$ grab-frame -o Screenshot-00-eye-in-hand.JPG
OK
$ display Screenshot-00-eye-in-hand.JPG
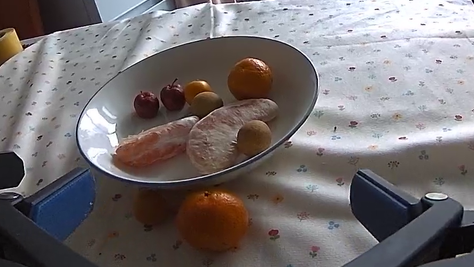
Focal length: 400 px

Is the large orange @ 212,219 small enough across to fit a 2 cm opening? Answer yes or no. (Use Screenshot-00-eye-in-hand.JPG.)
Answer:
No
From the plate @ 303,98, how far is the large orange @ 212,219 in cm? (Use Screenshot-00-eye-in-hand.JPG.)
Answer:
~12.7 cm
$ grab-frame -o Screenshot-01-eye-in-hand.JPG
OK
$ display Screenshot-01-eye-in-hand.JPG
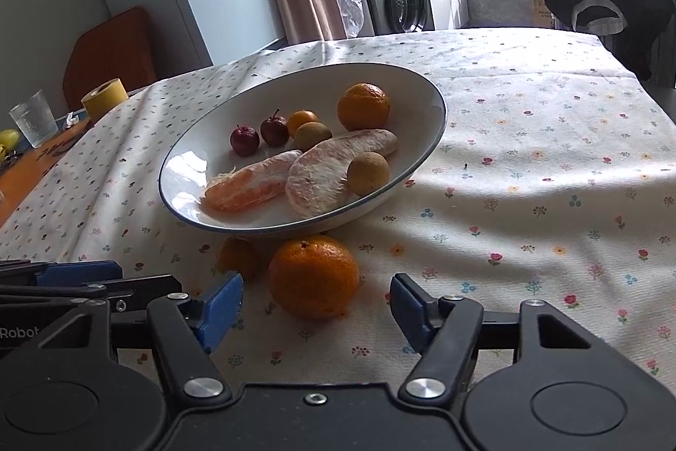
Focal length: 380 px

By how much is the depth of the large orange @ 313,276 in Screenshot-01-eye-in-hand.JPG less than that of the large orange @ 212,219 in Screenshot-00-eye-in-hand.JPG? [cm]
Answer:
5.9 cm
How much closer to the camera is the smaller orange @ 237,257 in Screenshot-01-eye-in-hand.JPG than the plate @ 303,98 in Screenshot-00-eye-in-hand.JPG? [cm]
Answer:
10.1 cm
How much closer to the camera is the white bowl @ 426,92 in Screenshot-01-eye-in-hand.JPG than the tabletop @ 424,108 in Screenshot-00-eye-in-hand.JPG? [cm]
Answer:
4.4 cm
